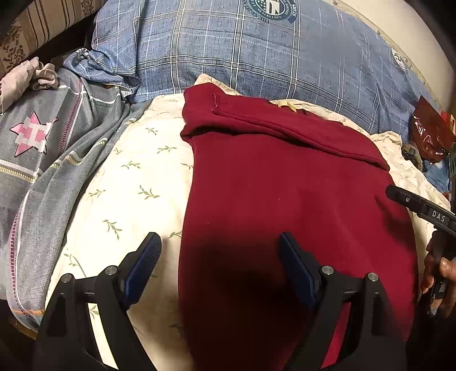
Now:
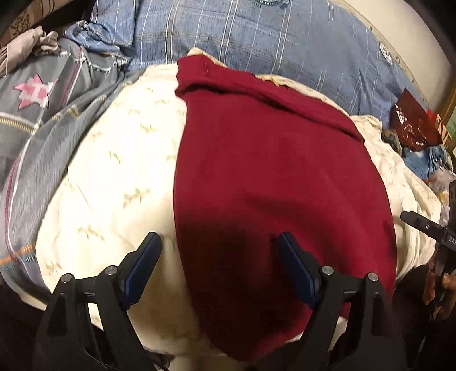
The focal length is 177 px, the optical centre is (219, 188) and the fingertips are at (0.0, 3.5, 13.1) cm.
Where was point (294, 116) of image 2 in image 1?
[317, 153]
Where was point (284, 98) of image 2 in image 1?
[304, 132]
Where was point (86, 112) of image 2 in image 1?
[86, 158]
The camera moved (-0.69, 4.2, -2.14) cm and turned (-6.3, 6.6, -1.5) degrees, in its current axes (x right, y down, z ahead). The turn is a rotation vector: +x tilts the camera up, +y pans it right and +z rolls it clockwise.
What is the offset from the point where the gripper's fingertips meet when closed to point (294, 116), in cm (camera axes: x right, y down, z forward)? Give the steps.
Match in image 1: (317, 153)
Lens distortion: too large to triangulate
Depth ≈ 23.9 cm
Right of the camera ≈ 11.5 cm
Down from the camera ≈ -11.0 cm
From the fingertips = (right, down, depth) - fingertips = (11.5, -11.0, 23.9) - (0.0, 3.5, 13.1) = (11.5, -14.5, 10.8) cm
Between the fingers? no
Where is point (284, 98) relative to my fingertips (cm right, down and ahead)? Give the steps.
Match in image 1: (304, 132)
Lens distortion: too large to triangulate
Depth ≈ 24.3 cm
Right of the camera ≈ 10.3 cm
Down from the camera ≈ -14.3 cm
From the fingertips = (right, down, depth) - fingertips = (10.3, -14.3, 24.3) - (0.0, 3.5, 13.1) = (10.3, -17.8, 11.2) cm
Between the fingers? no
